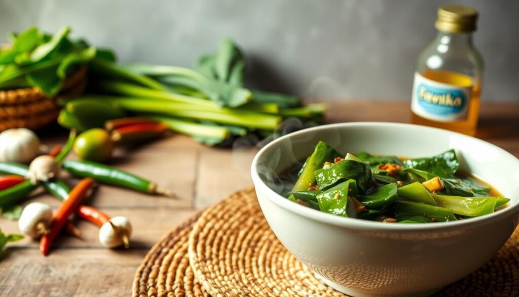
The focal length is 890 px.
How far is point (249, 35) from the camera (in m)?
1.134
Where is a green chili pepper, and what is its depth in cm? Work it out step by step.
Location: (112, 176)
Edges: (63, 163), (171, 194)
Apparent size = √((171 - 63)² + (194 - 163)²) = 112 px
Real size ≈ 11.6 cm
Depth = focal length × real size / apparent size = 890 × 11.6 / 112 = 92.2 cm
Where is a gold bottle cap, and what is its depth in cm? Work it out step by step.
Location: (456, 19)
Edges: (436, 19), (477, 19)
Apparent size = 477 - 436 = 41 px
Real size ≈ 4.4 cm
Depth = focal length × real size / apparent size = 890 × 4.4 / 41 = 95.5 cm
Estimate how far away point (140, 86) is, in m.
1.110
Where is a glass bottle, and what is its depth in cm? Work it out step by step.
Location: (449, 73)
Edges: (443, 128), (457, 5)
Apparent size = √((457 - 443)² + (128 - 5)²) = 124 px
Real size ≈ 14.0 cm
Depth = focal length × real size / apparent size = 890 × 14.0 / 124 = 100.5 cm
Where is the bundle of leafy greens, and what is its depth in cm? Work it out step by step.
Location: (187, 97)
Edges: (60, 101), (324, 107)
Apparent size = √((324 - 60)² + (107 - 101)²) = 264 px
Real size ≈ 31.5 cm
Depth = focal length × real size / apparent size = 890 × 31.5 / 264 = 106.2 cm
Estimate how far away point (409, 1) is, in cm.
110.5
